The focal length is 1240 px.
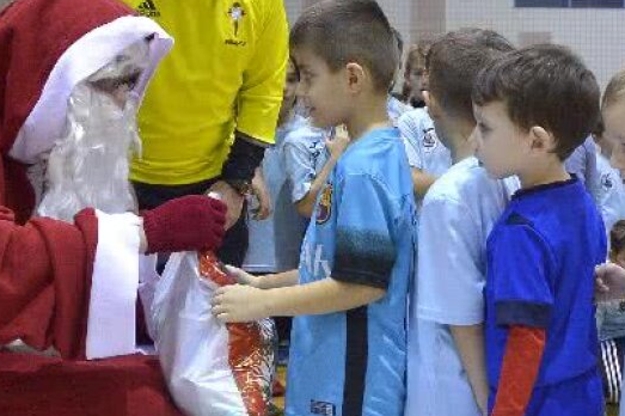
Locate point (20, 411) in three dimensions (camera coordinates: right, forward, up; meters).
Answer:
(-0.54, 2.32, -0.38)

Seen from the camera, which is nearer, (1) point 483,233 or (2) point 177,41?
(1) point 483,233

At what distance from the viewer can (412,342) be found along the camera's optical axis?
237 cm

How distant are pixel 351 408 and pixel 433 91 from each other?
26.9 inches

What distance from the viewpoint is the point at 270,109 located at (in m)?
3.72

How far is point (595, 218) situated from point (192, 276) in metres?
0.80

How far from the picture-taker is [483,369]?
2.26 m

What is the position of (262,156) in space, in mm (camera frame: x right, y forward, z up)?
(-148, 3749, 154)

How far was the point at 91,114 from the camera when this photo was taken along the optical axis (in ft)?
8.13

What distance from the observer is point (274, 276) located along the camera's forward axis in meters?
2.74

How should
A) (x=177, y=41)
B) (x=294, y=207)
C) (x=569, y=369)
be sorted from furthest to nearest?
(x=294, y=207) → (x=177, y=41) → (x=569, y=369)

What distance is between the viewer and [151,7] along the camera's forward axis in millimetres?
3452

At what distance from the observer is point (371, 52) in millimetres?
2446

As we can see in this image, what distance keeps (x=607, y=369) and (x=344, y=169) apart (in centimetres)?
340

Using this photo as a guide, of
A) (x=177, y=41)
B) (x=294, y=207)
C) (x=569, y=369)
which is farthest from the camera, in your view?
(x=294, y=207)

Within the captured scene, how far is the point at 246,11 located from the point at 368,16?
118cm

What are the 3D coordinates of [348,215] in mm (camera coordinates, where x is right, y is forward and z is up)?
(68, 2326, -15)

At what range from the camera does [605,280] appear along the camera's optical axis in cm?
233

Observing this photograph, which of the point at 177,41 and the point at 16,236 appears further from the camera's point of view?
the point at 177,41

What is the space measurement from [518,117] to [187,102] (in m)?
1.47

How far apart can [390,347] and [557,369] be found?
1.12 feet

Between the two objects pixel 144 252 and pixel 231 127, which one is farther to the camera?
pixel 231 127

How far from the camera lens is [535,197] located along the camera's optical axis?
7.34 ft
